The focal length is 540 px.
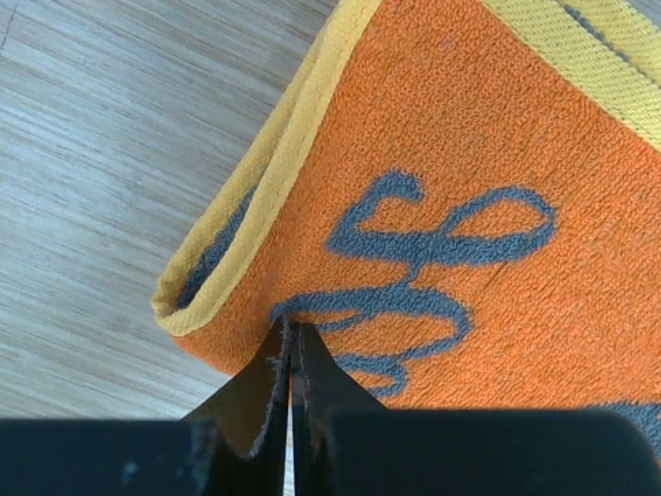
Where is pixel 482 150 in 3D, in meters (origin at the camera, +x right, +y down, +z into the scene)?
(0.037, -0.023, 0.132)

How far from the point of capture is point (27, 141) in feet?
0.429

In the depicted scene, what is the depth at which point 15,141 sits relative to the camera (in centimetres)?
13.1

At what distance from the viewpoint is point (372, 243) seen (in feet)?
0.448

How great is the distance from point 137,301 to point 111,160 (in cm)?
3.9

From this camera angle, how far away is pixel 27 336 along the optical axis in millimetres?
149

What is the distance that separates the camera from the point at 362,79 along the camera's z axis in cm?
12.4

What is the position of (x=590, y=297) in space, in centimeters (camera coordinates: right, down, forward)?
(7.0, 1.3, 14.7)

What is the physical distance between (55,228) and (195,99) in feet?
0.170

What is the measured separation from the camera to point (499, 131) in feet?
0.429

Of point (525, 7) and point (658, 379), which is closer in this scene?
point (525, 7)

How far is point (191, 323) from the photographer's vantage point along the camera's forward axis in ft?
0.439

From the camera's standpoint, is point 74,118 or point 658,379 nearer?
point 74,118

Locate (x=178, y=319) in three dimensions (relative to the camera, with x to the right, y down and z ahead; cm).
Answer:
(-3.9, 1.8, 13.5)

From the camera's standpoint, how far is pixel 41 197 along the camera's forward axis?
0.446 feet

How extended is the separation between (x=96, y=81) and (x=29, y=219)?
4.1 centimetres

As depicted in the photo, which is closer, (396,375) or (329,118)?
(329,118)

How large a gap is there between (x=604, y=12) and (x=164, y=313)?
12.7cm

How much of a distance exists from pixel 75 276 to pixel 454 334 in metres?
0.105

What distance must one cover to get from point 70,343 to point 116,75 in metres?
0.077

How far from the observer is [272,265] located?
134 mm
